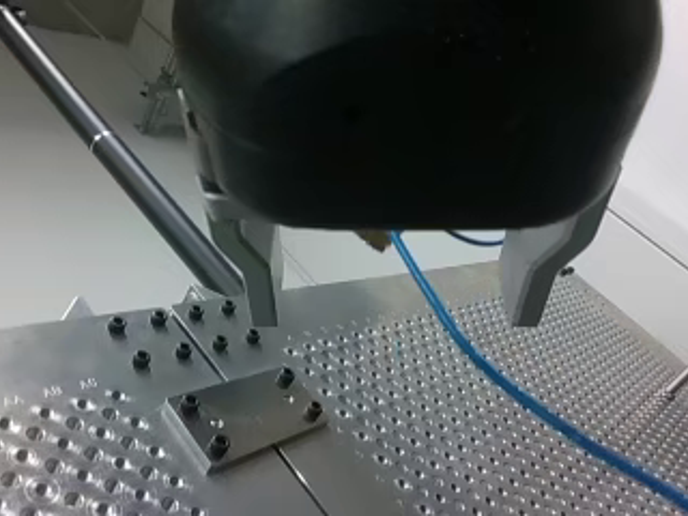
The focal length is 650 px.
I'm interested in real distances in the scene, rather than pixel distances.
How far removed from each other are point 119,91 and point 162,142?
0.326m

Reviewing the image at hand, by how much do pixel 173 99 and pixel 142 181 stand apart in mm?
1640

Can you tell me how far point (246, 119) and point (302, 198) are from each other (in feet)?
0.044

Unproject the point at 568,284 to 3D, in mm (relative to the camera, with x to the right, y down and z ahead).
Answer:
(317, 38, 921)

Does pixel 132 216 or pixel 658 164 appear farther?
pixel 132 216

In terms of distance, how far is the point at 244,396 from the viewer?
1.297 feet

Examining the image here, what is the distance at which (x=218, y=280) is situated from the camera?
55.1 cm

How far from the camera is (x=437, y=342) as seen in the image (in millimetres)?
586

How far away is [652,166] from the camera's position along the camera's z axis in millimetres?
1324

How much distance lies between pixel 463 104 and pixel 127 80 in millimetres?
2572

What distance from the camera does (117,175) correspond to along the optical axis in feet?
2.043

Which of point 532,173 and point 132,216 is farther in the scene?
point 132,216

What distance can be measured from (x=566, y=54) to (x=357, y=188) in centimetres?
2.9

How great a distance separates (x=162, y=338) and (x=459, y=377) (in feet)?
0.865

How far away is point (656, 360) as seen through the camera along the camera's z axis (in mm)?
853

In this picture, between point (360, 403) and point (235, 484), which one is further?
point (360, 403)

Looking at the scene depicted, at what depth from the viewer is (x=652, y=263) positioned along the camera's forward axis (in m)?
1.321

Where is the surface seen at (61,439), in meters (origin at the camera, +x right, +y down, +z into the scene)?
(-0.137, 0.088, 0.316)

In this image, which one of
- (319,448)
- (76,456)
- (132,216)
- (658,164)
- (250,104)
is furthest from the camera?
(132,216)

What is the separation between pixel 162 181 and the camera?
196.1cm

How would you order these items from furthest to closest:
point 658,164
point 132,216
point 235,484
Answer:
point 132,216 → point 658,164 → point 235,484

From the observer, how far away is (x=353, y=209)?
88mm

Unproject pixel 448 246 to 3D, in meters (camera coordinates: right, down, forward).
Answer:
(0.234, -0.026, 1.462)
